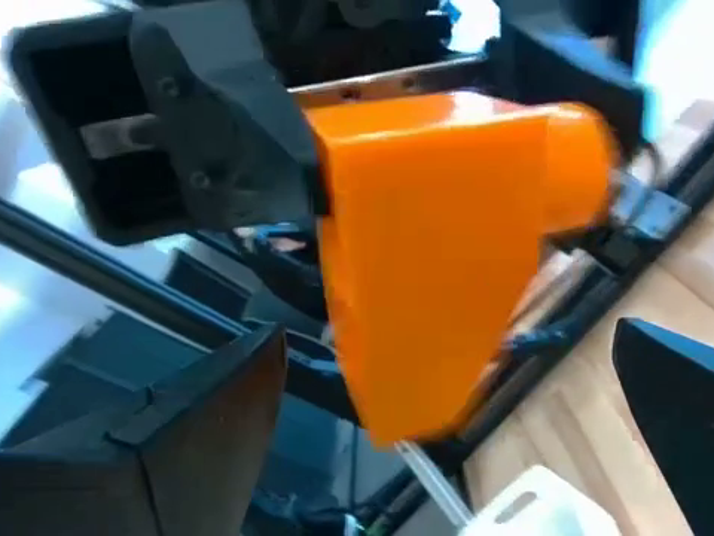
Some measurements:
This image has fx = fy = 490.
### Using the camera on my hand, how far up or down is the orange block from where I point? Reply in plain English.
Should be 4.3 cm up.

